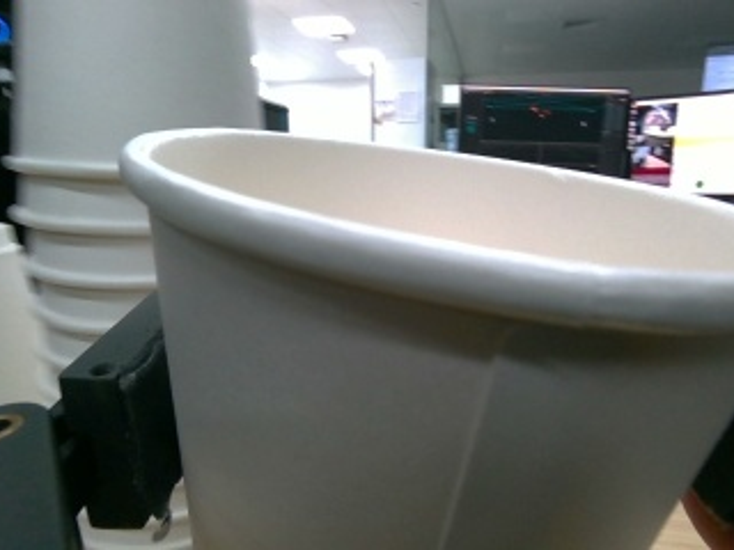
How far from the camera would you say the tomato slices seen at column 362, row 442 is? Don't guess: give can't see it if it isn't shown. can't see it
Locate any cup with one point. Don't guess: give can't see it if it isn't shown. column 441, row 379
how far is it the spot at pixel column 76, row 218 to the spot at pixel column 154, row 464 0.107 m
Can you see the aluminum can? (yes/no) no
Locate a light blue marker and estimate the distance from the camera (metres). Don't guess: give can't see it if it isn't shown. can't see it
